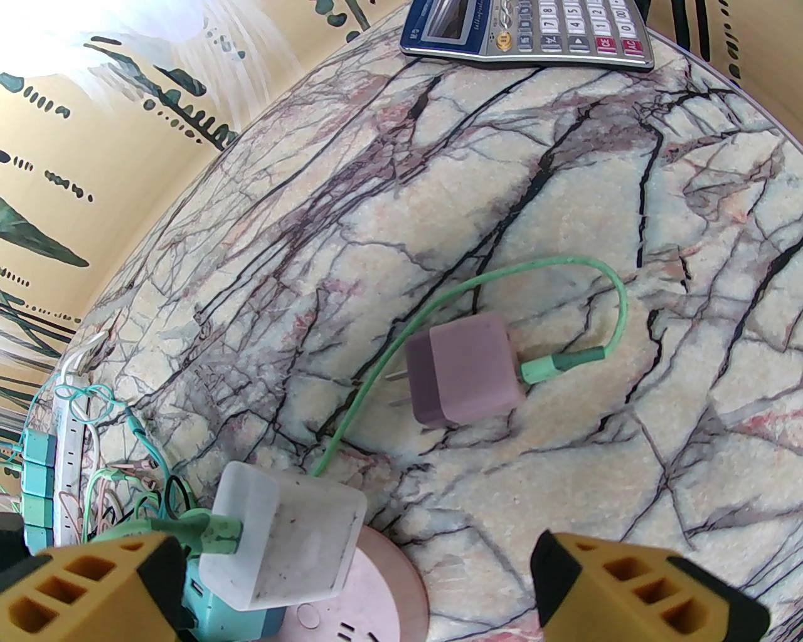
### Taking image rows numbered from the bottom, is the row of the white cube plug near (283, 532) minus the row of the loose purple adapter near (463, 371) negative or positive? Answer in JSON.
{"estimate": "negative"}

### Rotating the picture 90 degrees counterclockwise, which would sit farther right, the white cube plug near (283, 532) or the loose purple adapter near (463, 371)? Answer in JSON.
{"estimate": "the white cube plug"}

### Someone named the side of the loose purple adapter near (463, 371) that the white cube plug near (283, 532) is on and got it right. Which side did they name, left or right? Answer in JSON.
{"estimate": "left"}

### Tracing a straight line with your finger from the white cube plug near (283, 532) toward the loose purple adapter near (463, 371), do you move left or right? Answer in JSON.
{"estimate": "right"}

